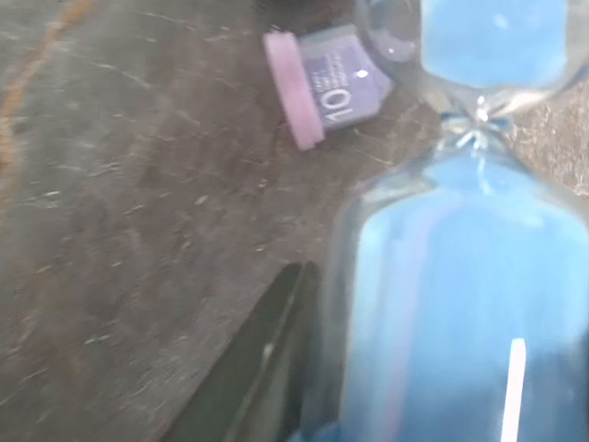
Measure the straight-line distance from point (134, 305) to point (574, 66). Answer in millimetres. Answer in JSON. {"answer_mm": 204}
How far is point (287, 81) away from point (122, 148), in millimetres? Answer in JSON. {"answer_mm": 80}
How far from point (439, 382) is point (586, 307), in millimetres? Answer in JSON. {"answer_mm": 25}
I want the one farther from the camera, point (190, 101) or point (287, 81). Answer in JSON. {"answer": "point (190, 101)"}
Is point (574, 66) or is point (134, 305) the farther one from the camera? Answer in JSON. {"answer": "point (134, 305)"}
Work out how far point (122, 148) is from the camera's viewpoint. Answer in millimetres. Answer in JSON. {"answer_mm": 254}
So how far away from us is point (586, 307) in this picture, in millimetres? Answer in JSON. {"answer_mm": 73}
